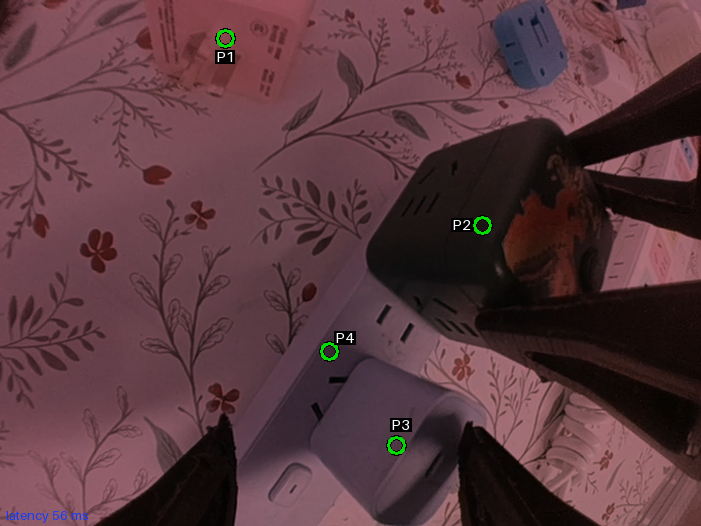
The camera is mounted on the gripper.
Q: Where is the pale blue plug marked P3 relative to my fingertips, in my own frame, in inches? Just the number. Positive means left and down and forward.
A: [-0.5, -0.2, -0.1]
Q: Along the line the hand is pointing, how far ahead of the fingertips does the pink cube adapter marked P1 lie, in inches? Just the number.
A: 3.0
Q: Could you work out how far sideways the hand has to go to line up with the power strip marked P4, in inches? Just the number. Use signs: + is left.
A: 0.3
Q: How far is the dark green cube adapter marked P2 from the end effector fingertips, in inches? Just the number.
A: 2.7
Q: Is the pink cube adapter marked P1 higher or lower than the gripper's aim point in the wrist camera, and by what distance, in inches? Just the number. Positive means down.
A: -4.3
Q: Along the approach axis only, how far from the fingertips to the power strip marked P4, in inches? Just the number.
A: 1.4
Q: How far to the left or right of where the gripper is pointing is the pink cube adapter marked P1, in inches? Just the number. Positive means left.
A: 1.8
